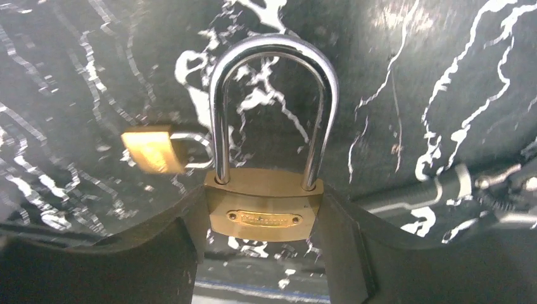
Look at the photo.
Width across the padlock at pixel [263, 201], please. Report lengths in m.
The padlock at pixel [263, 201] is roughly 0.048 m across.
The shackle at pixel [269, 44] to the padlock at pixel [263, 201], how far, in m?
distance from the shackle at pixel [269, 44] to the padlock at pixel [263, 201] is roughly 0.066 m
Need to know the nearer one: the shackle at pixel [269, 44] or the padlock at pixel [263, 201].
Between the shackle at pixel [269, 44] and the padlock at pixel [263, 201], the lens is nearest to the shackle.
